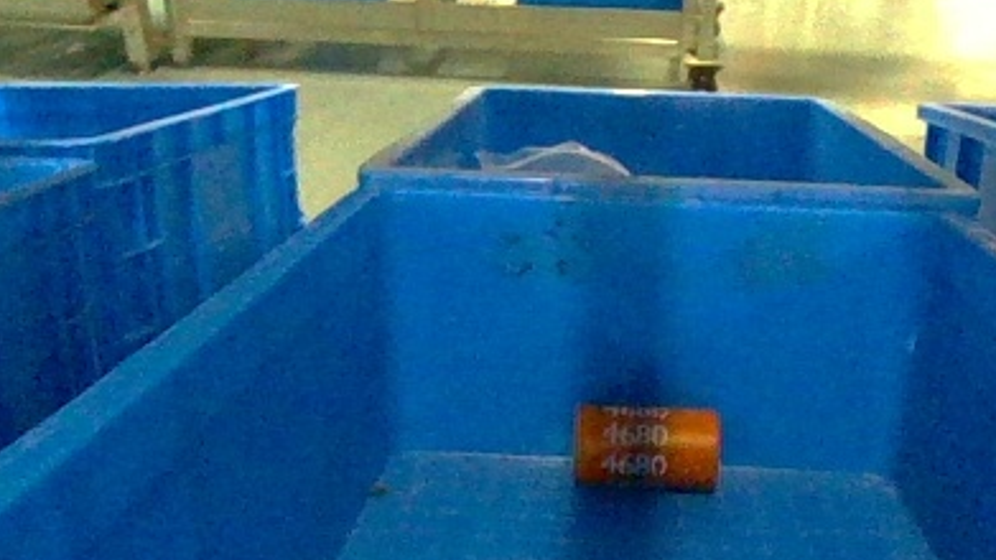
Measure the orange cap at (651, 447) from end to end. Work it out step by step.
Real size ~ 7.6 cm
Edges: (577, 445), (719, 450)
Apparent size = sqrt((719 - 577)**2 + (450 - 445)**2) = 142 px
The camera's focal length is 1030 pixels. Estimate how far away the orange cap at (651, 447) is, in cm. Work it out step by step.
Depth = focal length * real size / apparent size = 1030 * 7.6 / 142 = 55.1 cm
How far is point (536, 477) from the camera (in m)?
0.576
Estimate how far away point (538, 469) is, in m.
0.581
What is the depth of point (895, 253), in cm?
54.5
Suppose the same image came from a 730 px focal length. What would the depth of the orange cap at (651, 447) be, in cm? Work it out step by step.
Depth = focal length * real size / apparent size = 730 * 7.6 / 142 = 39.1 cm
